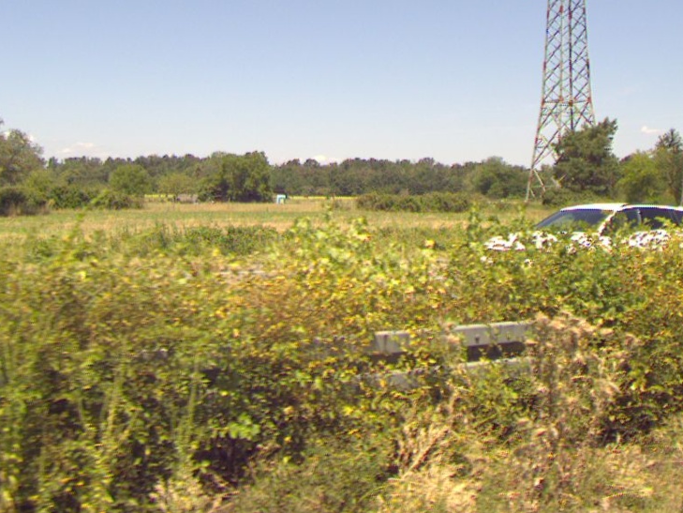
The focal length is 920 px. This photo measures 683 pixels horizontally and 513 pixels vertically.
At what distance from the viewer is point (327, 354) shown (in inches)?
170

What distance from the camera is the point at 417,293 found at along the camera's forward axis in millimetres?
4778

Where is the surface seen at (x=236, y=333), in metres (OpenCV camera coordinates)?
(-0.46, 0.32, 4.02)

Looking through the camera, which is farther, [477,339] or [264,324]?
[477,339]

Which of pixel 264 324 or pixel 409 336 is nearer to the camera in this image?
pixel 264 324

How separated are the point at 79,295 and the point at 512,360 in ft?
7.32

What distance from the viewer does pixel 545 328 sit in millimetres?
4235

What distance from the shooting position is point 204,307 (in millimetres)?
4283

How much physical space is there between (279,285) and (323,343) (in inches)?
12.6

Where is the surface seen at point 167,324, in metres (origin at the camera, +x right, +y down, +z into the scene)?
(-0.70, 0.26, 3.66)

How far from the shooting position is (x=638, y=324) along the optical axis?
5350mm

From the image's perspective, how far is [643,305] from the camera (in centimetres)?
516

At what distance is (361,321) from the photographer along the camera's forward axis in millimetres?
4374

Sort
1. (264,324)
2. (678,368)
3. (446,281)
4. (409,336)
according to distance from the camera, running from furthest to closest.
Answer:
(678,368) → (446,281) → (409,336) → (264,324)

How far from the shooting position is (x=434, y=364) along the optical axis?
15.2ft

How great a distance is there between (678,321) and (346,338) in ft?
7.66

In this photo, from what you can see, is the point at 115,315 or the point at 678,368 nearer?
the point at 115,315

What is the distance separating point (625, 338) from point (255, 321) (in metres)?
2.15

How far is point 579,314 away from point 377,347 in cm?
128

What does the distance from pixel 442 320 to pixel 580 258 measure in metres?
1.14

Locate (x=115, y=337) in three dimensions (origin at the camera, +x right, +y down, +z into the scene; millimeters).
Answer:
(-917, 311, 3704)

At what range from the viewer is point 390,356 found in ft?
14.9

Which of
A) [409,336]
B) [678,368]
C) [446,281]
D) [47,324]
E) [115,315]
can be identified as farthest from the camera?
[678,368]
